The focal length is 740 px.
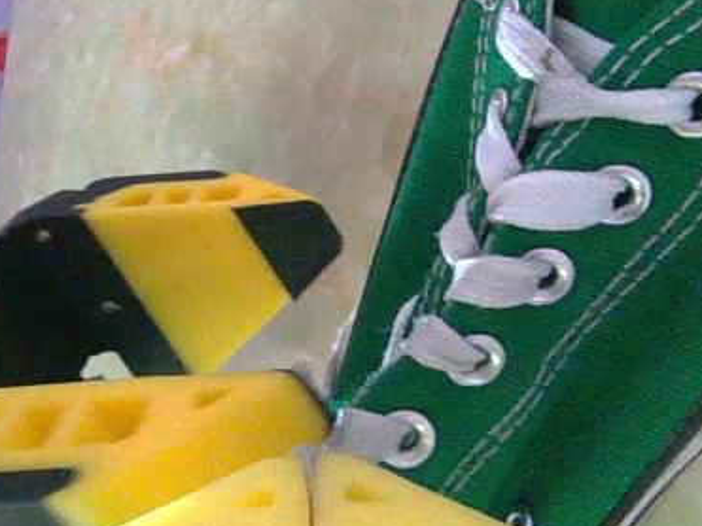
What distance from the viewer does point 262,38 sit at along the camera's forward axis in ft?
0.852

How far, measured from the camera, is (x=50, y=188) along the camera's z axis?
1.422 ft

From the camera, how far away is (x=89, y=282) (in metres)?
0.189

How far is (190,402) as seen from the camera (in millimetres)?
110

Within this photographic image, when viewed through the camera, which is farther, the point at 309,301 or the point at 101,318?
the point at 309,301

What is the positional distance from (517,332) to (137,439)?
60 millimetres

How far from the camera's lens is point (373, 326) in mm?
167

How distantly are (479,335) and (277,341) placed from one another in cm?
13.4

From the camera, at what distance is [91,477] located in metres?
0.098

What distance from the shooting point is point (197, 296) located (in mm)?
188

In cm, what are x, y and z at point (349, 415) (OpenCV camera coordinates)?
(-0.1, 2.5, 12.4)

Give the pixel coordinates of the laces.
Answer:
[547, 201]

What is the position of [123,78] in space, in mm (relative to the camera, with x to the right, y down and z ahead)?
(-114, -92, 356)

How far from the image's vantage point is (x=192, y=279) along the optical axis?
7.31 inches

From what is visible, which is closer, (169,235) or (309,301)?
(169,235)

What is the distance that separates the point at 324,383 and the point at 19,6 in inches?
17.27

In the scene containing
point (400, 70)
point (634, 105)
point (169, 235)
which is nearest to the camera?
point (634, 105)
